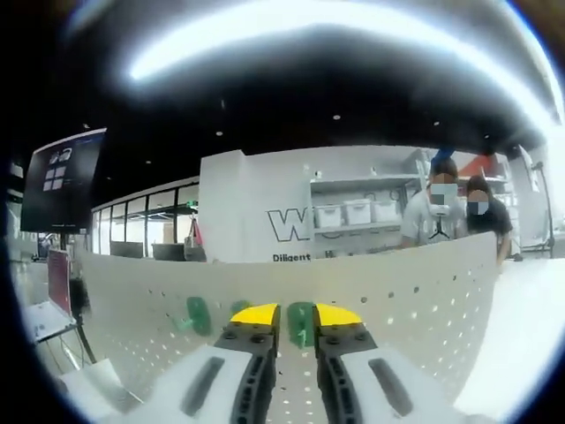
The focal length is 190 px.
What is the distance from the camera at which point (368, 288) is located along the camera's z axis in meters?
0.139

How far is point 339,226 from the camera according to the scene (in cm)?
200.3

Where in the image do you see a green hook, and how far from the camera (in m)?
(300, 323), 0.140 m

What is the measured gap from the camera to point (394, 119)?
211.4 centimetres

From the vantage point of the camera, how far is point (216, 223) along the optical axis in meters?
2.618

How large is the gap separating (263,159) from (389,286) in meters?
2.940

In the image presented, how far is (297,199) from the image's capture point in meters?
2.699

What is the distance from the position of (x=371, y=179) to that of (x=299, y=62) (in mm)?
1567

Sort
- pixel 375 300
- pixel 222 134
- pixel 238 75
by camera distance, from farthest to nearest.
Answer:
pixel 222 134, pixel 238 75, pixel 375 300

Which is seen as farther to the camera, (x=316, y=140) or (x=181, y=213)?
(x=181, y=213)

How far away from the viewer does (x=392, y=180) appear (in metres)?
2.158

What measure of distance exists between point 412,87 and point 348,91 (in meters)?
0.858

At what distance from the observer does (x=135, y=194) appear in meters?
3.674

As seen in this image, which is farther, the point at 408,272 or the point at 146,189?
the point at 146,189

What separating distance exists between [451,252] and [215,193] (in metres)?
2.918

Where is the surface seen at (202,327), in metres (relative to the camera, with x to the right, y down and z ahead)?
(-0.091, 0.110, 0.148)

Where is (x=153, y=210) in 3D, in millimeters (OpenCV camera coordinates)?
(-3429, -161, 3633)

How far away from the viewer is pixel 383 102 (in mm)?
1846
